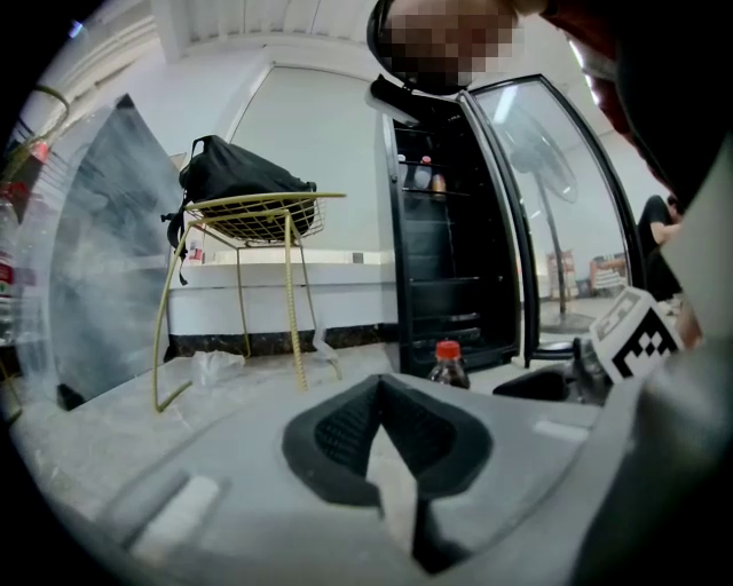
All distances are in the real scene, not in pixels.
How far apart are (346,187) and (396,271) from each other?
925 mm

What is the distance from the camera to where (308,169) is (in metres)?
0.948

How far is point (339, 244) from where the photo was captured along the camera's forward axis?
100.5 cm

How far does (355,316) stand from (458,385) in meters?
0.656

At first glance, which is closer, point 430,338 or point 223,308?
point 430,338

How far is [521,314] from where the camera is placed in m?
0.417

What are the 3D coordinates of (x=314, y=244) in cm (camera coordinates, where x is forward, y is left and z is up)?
(94.6, 34.0, 25.7)

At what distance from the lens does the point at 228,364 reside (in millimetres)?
386

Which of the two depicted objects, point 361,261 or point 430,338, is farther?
point 361,261

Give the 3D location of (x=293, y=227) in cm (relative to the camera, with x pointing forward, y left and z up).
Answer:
(42.3, 21.4, 16.6)

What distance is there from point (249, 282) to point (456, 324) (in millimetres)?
807

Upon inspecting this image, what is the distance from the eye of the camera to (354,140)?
1.085 meters

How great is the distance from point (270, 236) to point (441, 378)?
0.572 metres

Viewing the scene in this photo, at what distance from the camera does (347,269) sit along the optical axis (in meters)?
0.809

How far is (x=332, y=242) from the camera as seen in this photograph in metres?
0.990

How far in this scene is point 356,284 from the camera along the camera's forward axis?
0.828 m

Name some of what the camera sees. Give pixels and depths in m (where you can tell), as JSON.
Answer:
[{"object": "black fridge", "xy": [440, 252], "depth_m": 0.752}, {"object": "gold wire stool", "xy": [258, 218]}, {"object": "bottle", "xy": [449, 365], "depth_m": 0.199}]

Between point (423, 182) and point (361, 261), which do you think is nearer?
point (423, 182)
